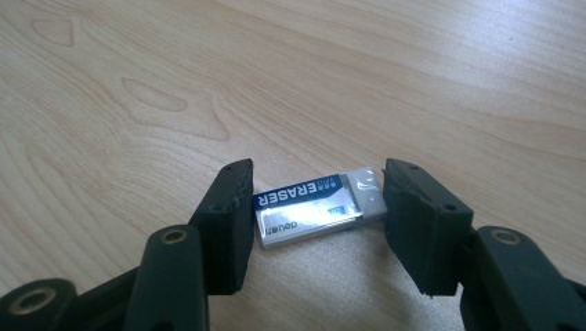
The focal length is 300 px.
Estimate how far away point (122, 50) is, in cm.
14.7
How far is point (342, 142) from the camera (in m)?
0.123
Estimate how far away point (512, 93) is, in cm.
13.3
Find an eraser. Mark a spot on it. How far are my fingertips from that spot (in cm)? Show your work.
Where the fingertips would meet: at (316, 188), depth ≈ 11.2 cm
Eraser: at (311, 208), depth ≈ 8.8 cm
Ahead = object depth - fingertip depth = 8.8 - 11.2 = -2.4 cm
Right of the fingertips ≈ -0.3 cm
Down from the fingertips ≈ 0.4 cm
Total distance = √(ahead² + right² + down²) = √((-2.4)² + (-0.3)² + 0.4²) = 2.5 cm
